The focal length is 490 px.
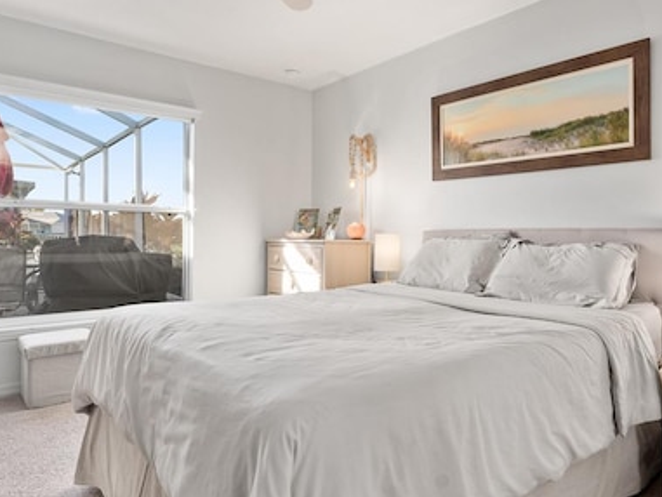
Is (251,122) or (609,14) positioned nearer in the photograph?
(609,14)

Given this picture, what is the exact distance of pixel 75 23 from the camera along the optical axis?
3.68 metres

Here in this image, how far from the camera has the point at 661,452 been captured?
2072 mm

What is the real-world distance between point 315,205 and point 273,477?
4179 millimetres

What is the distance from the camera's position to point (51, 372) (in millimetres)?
3351

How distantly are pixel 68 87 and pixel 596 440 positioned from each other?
3.96 meters

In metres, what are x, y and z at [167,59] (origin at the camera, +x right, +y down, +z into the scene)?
(-1.32, -1.55, 4.23)

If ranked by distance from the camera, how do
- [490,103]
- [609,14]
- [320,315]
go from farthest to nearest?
[490,103], [609,14], [320,315]

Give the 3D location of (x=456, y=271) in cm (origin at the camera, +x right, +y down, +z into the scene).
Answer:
(78, 15, 294)

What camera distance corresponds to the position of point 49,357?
3.34m

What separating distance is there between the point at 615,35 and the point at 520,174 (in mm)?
930

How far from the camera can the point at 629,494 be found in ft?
6.17

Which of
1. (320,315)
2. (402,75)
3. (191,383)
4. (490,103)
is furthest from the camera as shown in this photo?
(402,75)

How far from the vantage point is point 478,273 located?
2.86m

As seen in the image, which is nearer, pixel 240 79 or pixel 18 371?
pixel 18 371

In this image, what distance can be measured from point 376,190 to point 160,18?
202cm

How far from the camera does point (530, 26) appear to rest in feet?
10.0

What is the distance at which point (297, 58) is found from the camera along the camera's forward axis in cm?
418

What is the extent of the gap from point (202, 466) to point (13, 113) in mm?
3517

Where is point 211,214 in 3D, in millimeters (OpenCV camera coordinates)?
(-1036, -295, 4467)

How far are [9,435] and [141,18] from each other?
8.98ft

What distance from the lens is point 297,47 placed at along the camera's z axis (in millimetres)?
3960

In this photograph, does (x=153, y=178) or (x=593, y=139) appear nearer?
(x=593, y=139)
